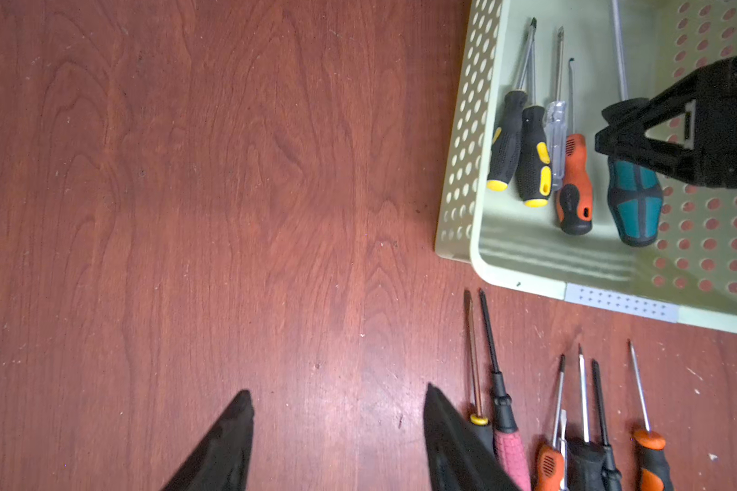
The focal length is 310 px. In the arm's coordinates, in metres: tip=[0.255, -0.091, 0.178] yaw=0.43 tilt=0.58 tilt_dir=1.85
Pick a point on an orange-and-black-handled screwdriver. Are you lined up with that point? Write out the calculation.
Orange-and-black-handled screwdriver: at (574, 189)
Going straight down, the gripper lands at: (324, 305)
Gap right in the image: about 0.218 m
Gap up in the image: about 0.092 m
Image right, in the arm's axes = (cos(yaw), sin(yaw)) = (cos(0.43), sin(0.43)) = (0.909, 0.417)
Image up, in the arm's axes = (-sin(yaw), cos(yaw)) = (-0.417, 0.909)
Move = gap right * image right + gap up * image up = 0.218 * (0.909, 0.417) + 0.092 * (-0.417, 0.909) = (0.160, 0.175) m
Goal = tip + move = (0.255, -0.091) + (0.160, 0.175) = (0.415, 0.084) m
Distance to move = sqrt(0.160^2 + 0.175^2) = 0.237 m
Lined up (within 0.02 m)? 0.237 >= 0.02, so no
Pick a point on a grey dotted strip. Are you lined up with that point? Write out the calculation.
Grey dotted strip: at (622, 305)
Going straight down, the gripper lands at: (324, 305)
Gap right in the image: about 0.189 m
Gap up in the image: about 0.009 m
Image right, in the arm's axes = (cos(yaw), sin(yaw)) = (cos(0.43), sin(0.43)) = (0.909, 0.417)
Image up, in the arm's axes = (-sin(yaw), cos(yaw)) = (-0.417, 0.909)
Move = gap right * image right + gap up * image up = 0.189 * (0.909, 0.417) + 0.009 * (-0.417, 0.909) = (0.168, 0.087) m
Goal = tip + move = (0.255, -0.091) + (0.168, 0.087) = (0.423, -0.004) m
Distance to move = sqrt(0.168^2 + 0.087^2) = 0.189 m
Lined up (within 0.02 m)? 0.189 >= 0.02, so no
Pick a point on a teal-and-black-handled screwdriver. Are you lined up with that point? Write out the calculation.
Teal-and-black-handled screwdriver: at (633, 199)
Going straight down, the gripper lands at: (324, 305)
Gap right in the image: about 0.257 m
Gap up in the image: about 0.082 m
Image right, in the arm's axes = (cos(yaw), sin(yaw)) = (cos(0.43), sin(0.43)) = (0.909, 0.417)
Image up, in the arm's axes = (-sin(yaw), cos(yaw)) = (-0.417, 0.909)
Move = gap right * image right + gap up * image up = 0.257 * (0.909, 0.417) + 0.082 * (-0.417, 0.909) = (0.199, 0.182) m
Goal = tip + move = (0.255, -0.091) + (0.199, 0.182) = (0.454, 0.091) m
Distance to move = sqrt(0.199^2 + 0.182^2) = 0.270 m
Lined up (within 0.02 m)? 0.270 >= 0.02, so no
